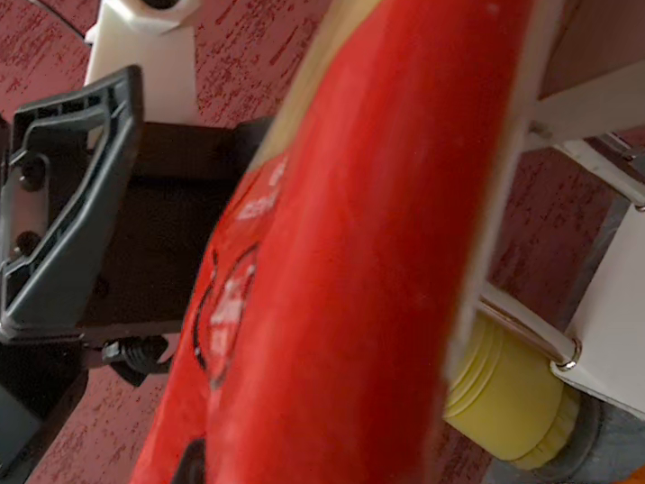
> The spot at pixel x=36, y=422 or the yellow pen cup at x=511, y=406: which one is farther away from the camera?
yellow pen cup at x=511, y=406
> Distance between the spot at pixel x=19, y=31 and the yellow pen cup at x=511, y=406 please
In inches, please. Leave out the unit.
26.6
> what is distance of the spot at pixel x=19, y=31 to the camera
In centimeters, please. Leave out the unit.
70.2
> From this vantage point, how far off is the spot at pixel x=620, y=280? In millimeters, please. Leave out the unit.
594
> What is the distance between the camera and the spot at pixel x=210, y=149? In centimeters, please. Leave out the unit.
22.1
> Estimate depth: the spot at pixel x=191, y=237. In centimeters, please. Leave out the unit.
21.3
